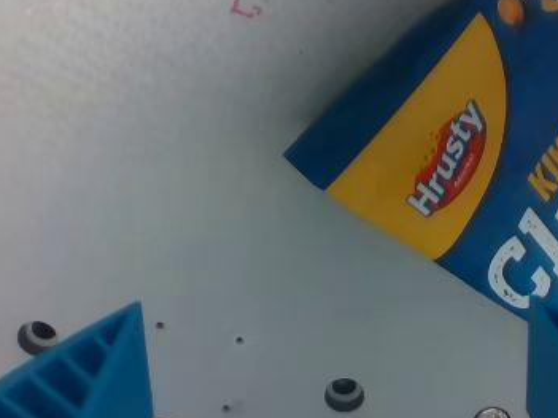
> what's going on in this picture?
a robot's blue gripper fingers are over a pale grey surface with holes in it, and a blue and yellow snack packet lies towards the upper right.
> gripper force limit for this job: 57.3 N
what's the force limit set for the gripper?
the gripper force limit is 57.3 N.
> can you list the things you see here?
there's a blue and yellow packet, a pale grey surface with some holes and dark round fittings, a bit of red marking, and two blue gripper fingers.
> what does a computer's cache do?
it keeps recently or often used data close at hand so it can be reached faster.
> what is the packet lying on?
a pale grey surface
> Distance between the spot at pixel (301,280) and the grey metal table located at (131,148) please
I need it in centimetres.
11.0 centimeters
